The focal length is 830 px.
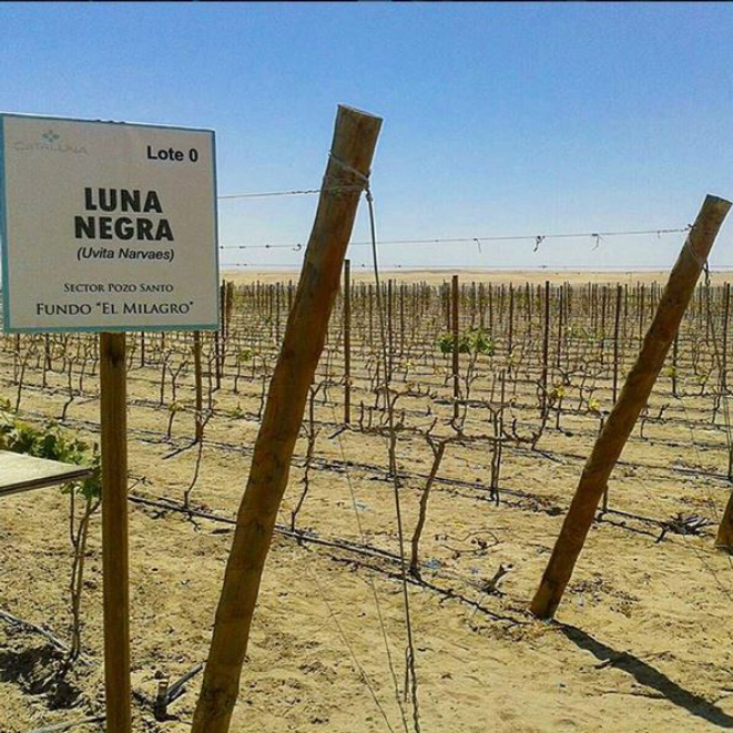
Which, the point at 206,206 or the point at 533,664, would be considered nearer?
the point at 206,206

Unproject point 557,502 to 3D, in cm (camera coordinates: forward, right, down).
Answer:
(609, 139, 100)

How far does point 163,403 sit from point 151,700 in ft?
23.8

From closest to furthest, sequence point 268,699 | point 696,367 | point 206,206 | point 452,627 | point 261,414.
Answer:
point 206,206, point 268,699, point 452,627, point 261,414, point 696,367

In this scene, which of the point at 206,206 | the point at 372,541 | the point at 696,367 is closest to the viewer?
the point at 206,206

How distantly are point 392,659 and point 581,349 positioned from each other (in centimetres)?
1449

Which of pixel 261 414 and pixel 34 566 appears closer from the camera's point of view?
pixel 34 566

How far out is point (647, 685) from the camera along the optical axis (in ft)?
11.5

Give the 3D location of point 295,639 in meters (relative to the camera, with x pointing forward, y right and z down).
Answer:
(3.86, -0.33, 1.26)

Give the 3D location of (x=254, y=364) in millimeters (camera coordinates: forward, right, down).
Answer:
(13086, -1758, -35)

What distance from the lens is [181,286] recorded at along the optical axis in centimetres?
222

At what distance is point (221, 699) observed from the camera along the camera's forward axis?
2.35 meters

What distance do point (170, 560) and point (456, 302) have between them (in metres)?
5.35

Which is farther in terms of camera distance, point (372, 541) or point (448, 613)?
point (372, 541)

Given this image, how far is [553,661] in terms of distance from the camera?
3.70 m

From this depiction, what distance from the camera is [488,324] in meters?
25.5

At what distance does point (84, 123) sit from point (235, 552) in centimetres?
118

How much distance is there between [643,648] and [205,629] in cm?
203

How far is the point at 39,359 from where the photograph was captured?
1299 centimetres

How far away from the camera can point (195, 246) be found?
2.22 meters

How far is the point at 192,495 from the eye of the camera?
6141 mm

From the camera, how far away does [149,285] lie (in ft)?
7.14

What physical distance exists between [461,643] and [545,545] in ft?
4.97
